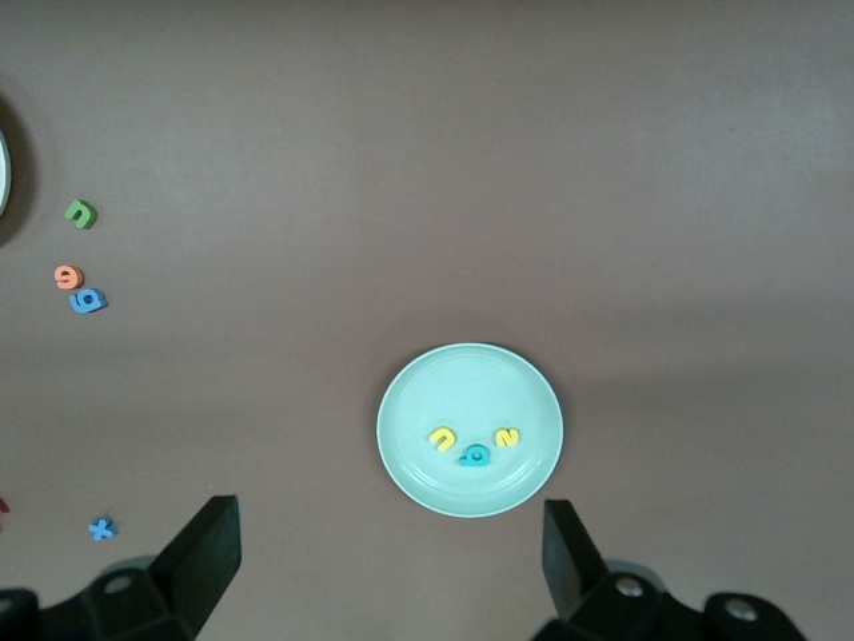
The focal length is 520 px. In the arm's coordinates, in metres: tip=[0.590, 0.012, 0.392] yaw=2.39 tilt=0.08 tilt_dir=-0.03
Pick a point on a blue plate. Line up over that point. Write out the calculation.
Blue plate: pixel (463, 394)
Where the gripper would land: (437, 316)
Gap right in the image ≈ 0.027 m
Gap up in the image ≈ -0.087 m
Image right, in the arm's axes = (cos(yaw), sin(yaw)) = (cos(2.39), sin(2.39)) = (-0.731, 0.683)
Image up, in the arm's axes = (-sin(yaw), cos(yaw)) = (-0.683, -0.731)
Move = gap right × image right + gap up × image up = 0.027 × (-0.731, 0.683) + (-0.087) × (-0.683, -0.731) = (0.040, 0.082) m
Goal = tip + move = (0.590, 0.012) + (0.040, 0.082) = (0.630, 0.094) m
Distance to move = √(0.040² + 0.082²) = 0.091 m
Lined up before moving (within 0.02 m)? 0.091 ≥ 0.02, so no
